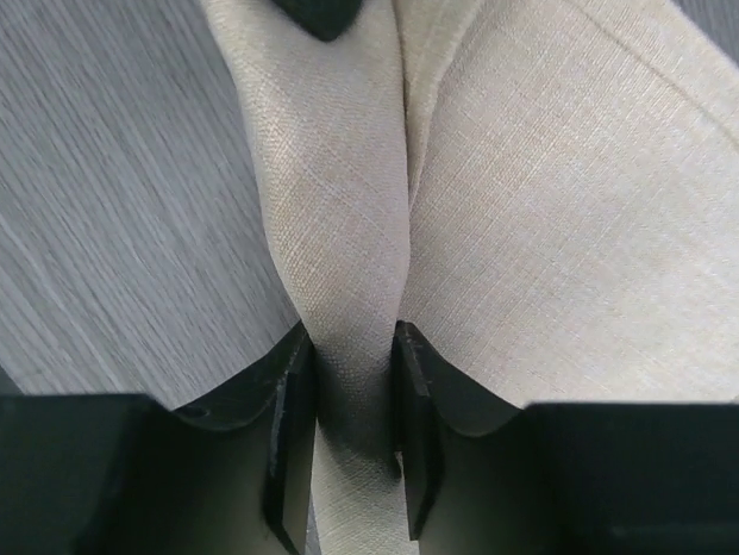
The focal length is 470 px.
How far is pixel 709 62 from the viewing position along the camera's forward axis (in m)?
0.14

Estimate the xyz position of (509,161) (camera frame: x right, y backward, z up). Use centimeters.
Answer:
(4.4, -14.5, 3.6)

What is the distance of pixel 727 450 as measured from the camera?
32 millimetres

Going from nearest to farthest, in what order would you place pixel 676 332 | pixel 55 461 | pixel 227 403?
1. pixel 55 461
2. pixel 227 403
3. pixel 676 332

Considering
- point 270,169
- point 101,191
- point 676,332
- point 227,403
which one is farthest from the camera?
point 676,332

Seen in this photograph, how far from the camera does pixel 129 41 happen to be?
5.05 inches

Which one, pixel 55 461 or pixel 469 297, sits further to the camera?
pixel 469 297

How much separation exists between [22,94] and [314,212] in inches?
3.67

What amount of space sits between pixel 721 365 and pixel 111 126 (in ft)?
0.73

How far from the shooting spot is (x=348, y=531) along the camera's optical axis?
132 mm

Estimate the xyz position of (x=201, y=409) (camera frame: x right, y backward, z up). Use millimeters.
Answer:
(-28, -76, -22)

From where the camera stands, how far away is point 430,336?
159mm

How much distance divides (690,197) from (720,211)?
1.3 cm

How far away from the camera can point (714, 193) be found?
6.01 inches

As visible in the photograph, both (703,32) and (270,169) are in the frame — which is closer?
(270,169)

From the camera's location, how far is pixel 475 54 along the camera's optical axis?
0.14m

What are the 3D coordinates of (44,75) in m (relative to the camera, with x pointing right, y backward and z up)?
(-0.091, -0.129, 0.057)

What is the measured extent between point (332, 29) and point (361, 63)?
1.1cm

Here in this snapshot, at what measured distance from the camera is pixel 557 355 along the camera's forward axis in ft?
0.54

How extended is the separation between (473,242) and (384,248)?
0.138ft

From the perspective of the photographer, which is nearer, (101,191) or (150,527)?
(150,527)

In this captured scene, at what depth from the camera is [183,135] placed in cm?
13.6

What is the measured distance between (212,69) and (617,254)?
0.459 feet
